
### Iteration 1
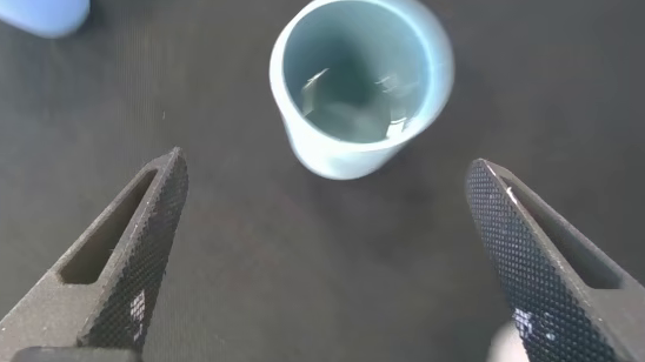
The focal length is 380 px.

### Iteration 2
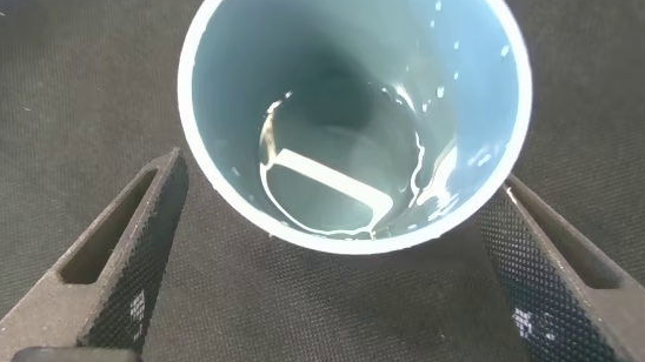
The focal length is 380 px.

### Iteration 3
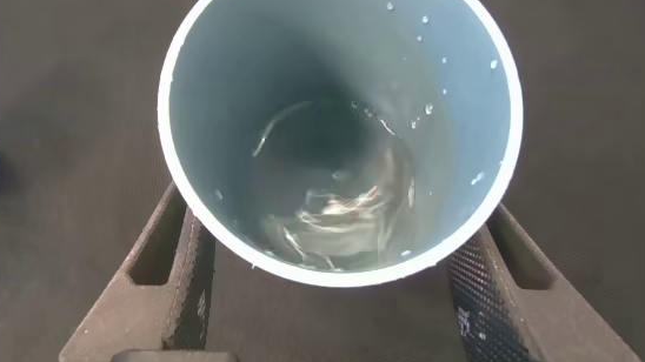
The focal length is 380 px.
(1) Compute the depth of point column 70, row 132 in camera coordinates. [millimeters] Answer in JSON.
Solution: {"estimate_mm": 248}
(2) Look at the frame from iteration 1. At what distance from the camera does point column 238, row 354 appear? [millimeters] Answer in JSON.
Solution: {"estimate_mm": 246}
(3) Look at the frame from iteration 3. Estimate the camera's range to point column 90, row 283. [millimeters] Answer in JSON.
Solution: {"estimate_mm": 211}
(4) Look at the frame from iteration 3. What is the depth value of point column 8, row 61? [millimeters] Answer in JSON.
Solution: {"estimate_mm": 269}
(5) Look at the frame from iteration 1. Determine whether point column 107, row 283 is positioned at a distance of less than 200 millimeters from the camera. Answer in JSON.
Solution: {"estimate": true}
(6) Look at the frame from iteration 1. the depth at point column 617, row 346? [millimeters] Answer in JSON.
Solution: {"estimate_mm": 71}
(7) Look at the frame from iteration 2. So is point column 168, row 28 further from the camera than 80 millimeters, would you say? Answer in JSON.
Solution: {"estimate": true}
